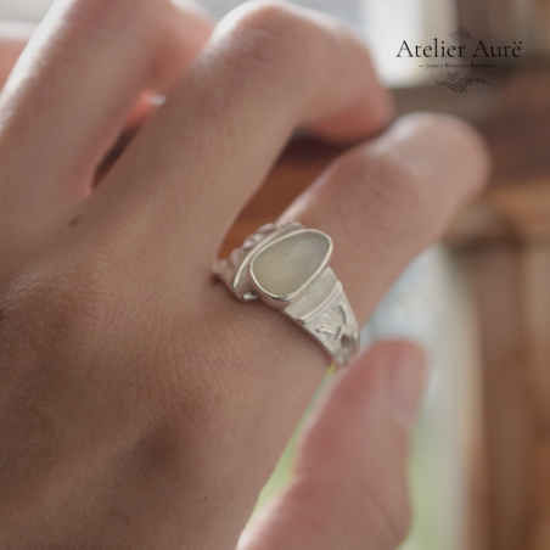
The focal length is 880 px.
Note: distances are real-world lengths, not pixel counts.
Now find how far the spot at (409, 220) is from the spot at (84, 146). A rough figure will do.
Approximately 2 inches
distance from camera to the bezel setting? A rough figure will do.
Approximately 4 inches
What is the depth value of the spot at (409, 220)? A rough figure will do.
Approximately 5 inches
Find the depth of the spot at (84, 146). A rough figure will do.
Approximately 5 inches
